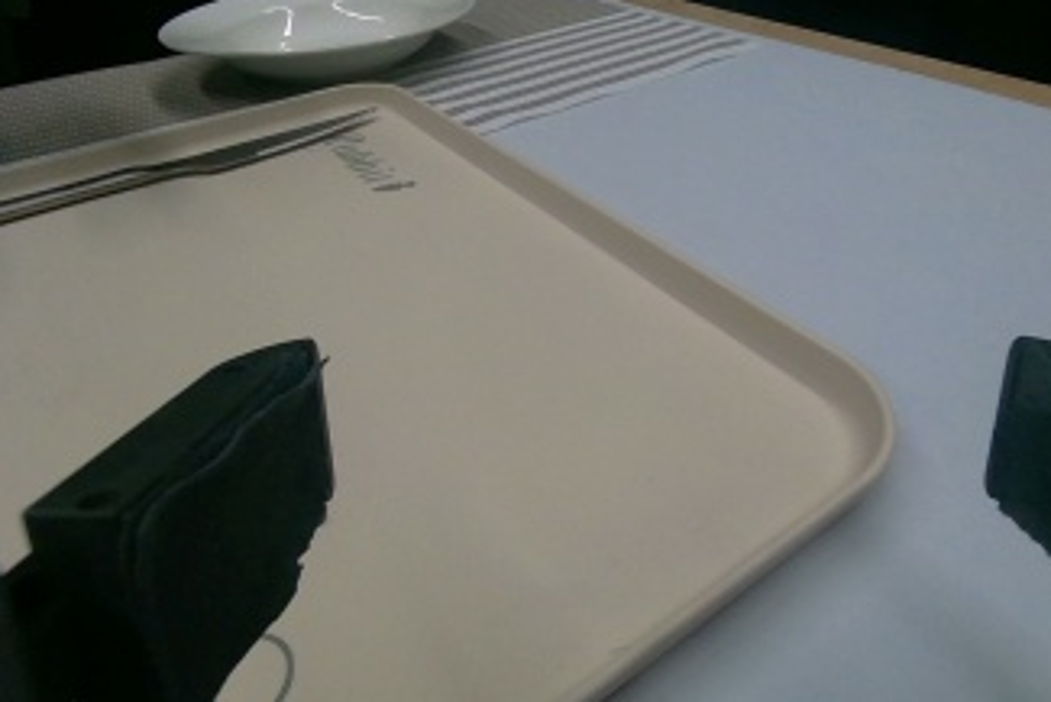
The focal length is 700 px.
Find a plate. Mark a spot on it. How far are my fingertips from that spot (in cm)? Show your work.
Where the fingertips would meet: pixel (648, 370), depth: about 11.2 cm
Plate: pixel (315, 17), depth: about 53.3 cm
Forward = object depth - fingertip depth = 53.3 - 11.2 = 42.1 cm
Right of the fingertips: about -22.1 cm
Down from the fingertips: about -23.8 cm
Total distance = sqrt(forward^2 + right^2 + down^2) = sqrt(42.1^2 + (-22.1)^2 + (-23.8)^2) = 53.2 cm
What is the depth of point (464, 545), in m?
0.170
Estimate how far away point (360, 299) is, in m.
0.255
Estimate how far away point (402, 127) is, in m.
0.382
